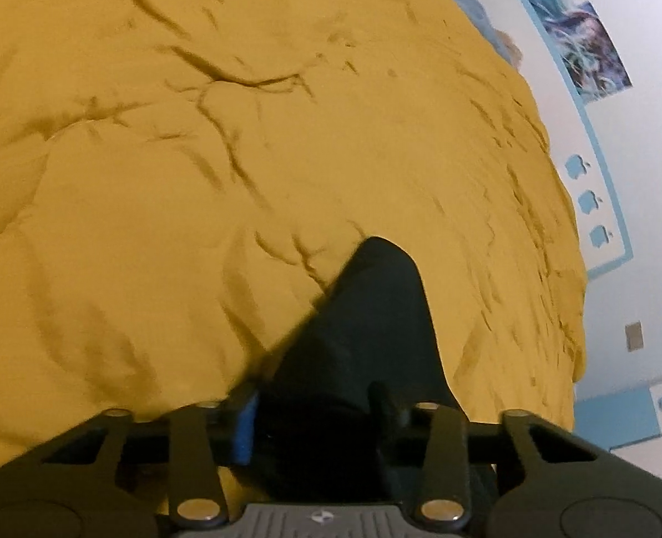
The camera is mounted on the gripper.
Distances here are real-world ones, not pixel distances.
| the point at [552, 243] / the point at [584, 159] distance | 0.69 m. |
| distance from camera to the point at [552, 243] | 1.21 m. |
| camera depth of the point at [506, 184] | 1.02 m. |
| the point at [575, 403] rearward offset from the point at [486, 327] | 1.63 m. |
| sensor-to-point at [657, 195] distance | 1.49 m. |
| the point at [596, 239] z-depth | 1.66 m. |
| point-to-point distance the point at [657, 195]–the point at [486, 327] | 1.81 m. |
